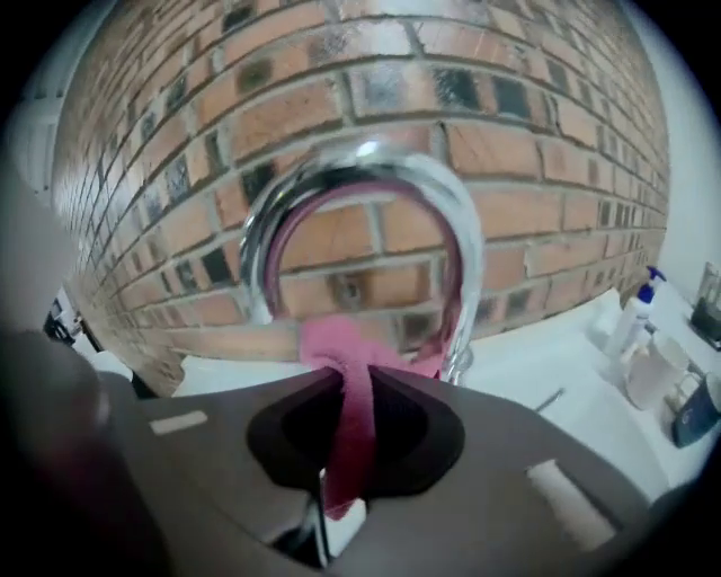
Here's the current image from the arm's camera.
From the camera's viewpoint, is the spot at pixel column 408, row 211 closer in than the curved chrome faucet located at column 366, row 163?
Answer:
Nope.
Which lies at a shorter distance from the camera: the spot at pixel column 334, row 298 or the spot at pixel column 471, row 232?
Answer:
The spot at pixel column 471, row 232.
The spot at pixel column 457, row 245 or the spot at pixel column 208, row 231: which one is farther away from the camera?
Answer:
The spot at pixel column 208, row 231.
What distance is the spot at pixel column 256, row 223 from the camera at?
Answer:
6.2 cm.
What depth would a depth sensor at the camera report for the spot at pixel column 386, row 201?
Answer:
14.1 cm.
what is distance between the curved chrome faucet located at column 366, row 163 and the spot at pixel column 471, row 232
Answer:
6.0 cm.
